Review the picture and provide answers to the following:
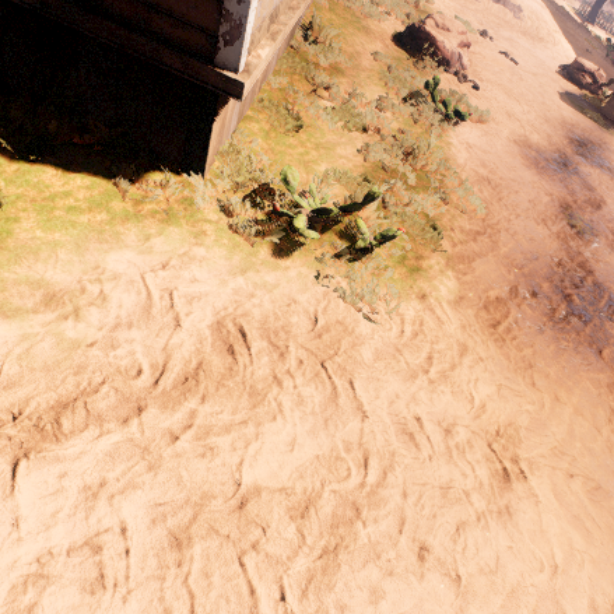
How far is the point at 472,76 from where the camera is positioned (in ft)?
33.2

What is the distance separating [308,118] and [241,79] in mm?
2579

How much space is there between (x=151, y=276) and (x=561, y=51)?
62.9ft

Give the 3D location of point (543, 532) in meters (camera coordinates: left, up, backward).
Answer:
(-1.62, -1.54, -2.84)

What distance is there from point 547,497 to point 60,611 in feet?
9.90

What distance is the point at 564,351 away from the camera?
14.2 ft

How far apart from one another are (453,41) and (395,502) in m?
11.4

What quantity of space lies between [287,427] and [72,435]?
1.17 m

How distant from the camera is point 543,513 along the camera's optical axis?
9.59ft

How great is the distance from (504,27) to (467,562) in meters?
18.6

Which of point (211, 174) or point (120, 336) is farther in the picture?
point (211, 174)

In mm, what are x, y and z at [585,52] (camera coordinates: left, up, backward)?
(-11322, 10209, -18222)

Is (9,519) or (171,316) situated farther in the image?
(171,316)

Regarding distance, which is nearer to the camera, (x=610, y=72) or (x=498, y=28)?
(x=498, y=28)

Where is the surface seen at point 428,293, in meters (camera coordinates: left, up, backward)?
(-1.18, 0.12, -4.22)

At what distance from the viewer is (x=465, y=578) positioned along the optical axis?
96.0 inches

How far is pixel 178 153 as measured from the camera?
4085 mm

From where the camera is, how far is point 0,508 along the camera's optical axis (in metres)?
2.07

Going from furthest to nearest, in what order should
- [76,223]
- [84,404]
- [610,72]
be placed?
1. [610,72]
2. [76,223]
3. [84,404]

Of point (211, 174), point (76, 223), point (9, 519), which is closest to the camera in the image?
point (9, 519)

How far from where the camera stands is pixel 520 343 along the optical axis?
4.19m

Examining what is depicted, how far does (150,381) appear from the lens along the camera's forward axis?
273 centimetres

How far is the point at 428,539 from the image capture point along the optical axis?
2537mm
